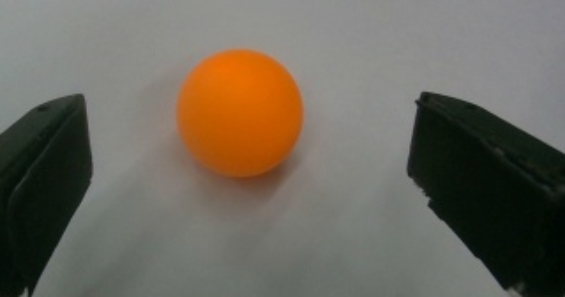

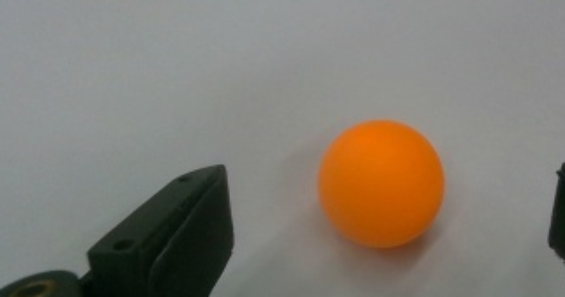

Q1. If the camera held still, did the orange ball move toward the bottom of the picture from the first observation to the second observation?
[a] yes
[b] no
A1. [a]

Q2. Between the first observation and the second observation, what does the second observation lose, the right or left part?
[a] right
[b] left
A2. [a]

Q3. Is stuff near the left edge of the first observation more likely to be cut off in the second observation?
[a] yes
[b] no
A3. [b]

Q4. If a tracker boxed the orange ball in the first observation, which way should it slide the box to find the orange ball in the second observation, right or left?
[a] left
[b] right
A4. [b]

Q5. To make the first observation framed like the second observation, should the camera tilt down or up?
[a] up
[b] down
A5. [a]

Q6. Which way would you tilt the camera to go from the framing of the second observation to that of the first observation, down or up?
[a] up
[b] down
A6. [b]

